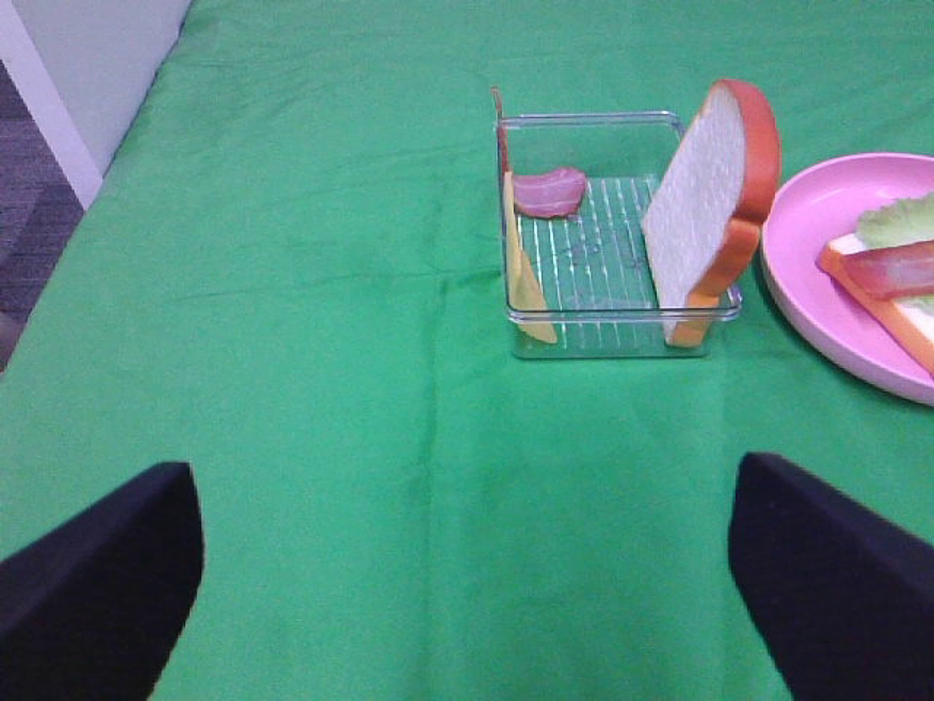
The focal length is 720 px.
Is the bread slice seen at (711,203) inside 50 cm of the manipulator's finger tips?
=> Yes.
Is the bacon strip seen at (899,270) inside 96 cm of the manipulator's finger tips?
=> Yes.
